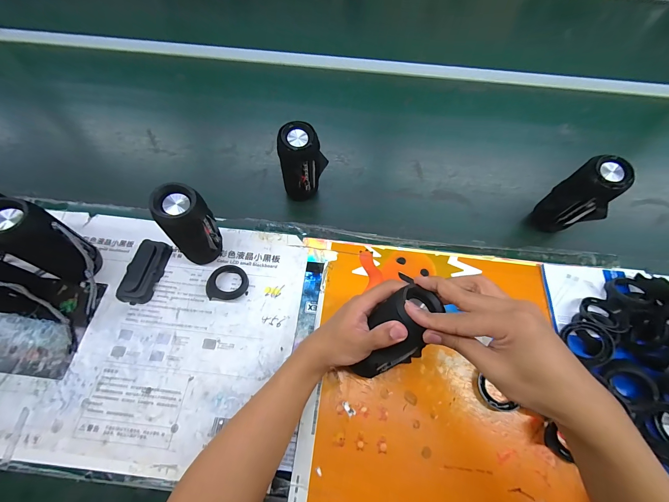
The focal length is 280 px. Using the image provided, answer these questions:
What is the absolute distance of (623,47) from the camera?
4.167ft

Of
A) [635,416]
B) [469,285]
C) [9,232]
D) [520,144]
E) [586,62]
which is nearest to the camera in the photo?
[469,285]

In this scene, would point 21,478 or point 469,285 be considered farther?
point 21,478

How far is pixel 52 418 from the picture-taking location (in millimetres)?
388

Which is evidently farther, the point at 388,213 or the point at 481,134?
the point at 481,134

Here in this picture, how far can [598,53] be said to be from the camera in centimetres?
132.7

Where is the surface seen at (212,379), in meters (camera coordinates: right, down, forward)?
(-0.176, 0.185, 0.411)

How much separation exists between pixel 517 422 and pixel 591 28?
1761 millimetres

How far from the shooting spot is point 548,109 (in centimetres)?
67.0

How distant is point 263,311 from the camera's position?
45.6cm

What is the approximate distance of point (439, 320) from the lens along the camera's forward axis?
278mm

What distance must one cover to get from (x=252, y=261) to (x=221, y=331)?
0.12 meters

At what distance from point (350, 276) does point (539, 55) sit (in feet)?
5.57

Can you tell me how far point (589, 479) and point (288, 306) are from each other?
379 millimetres

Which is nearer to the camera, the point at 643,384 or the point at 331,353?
the point at 331,353

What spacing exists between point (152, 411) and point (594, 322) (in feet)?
2.15

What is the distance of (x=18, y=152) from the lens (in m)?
0.64

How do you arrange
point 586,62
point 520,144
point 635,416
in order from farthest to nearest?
point 586,62
point 520,144
point 635,416

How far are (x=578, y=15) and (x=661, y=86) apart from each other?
0.81 m

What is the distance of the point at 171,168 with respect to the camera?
22.92 inches

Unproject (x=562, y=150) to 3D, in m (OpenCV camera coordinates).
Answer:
(0.508, -0.224, 0.636)

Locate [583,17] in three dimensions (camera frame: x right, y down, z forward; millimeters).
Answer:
(1103, -1035, 1263)

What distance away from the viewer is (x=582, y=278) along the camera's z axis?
19.05 inches
